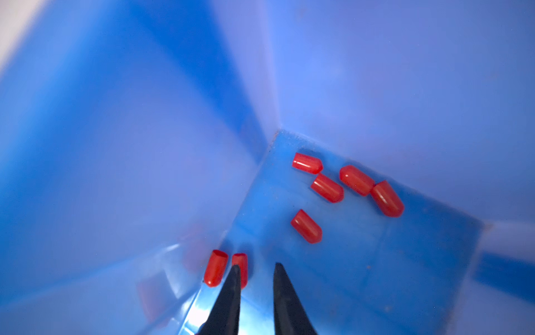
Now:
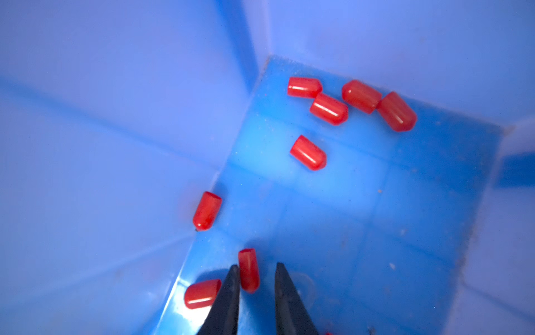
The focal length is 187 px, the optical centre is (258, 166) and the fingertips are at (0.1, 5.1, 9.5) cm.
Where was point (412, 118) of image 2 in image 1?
[400, 207]
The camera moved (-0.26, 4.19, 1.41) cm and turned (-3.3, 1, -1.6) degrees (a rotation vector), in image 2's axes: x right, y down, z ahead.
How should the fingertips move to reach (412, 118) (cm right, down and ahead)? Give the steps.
Same point in image 1: (400, 207)
Lens distortion: small
With the camera's turn undone = (400, 207) rotated by (3.3, -1, 1.6) degrees = (392, 199)
Shift in y = 199 - 118 = 81 px
Pixels from centre = 199 - 166 = 33 px
Depth = (focal length * move down - pixels from centre * move ahead) / shift = (187 * 4.19 - 33 * 1.41) / 81 = (783.53 - 46.53) / 81 = 737 / 81 = 9.1 cm
Right of the camera = (x - centre x) * depth / focal length = (412 - 258) * 9.1 / 187 = 7.5 cm
Down from the camera = (y - centre y) * depth / focal length = (118 - 166) * 9.1 / 187 = -2.3 cm
From the fingertips = (right, down, depth) - fingertips = (7.5, -2.3, 9.1) - (0.1, 5.1, 9.5) = (7.4, -7.4, -0.4) cm
Between the fingers? no
